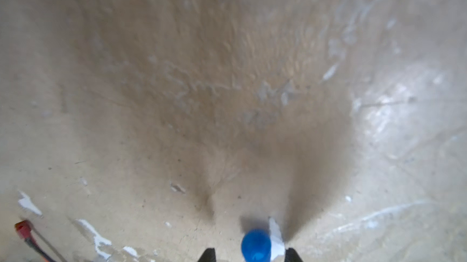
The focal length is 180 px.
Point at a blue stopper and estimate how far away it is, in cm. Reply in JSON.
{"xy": [256, 243], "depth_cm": 9.6}
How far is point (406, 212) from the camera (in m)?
0.074
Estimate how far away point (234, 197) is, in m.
0.092
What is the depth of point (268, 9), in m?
0.049
